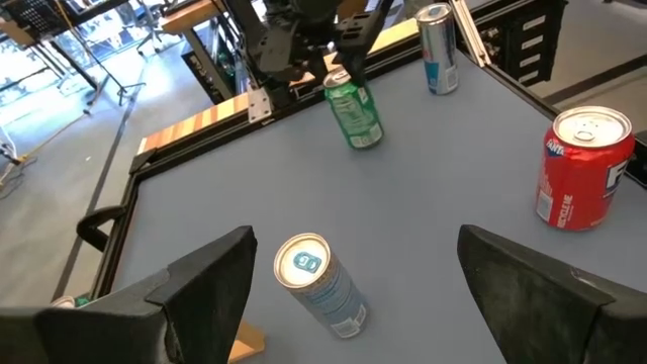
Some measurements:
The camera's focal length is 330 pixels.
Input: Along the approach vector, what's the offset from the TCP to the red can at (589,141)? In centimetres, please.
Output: 17.5
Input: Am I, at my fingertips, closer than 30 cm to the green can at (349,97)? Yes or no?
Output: no
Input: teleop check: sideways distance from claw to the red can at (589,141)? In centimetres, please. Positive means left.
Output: -21.3
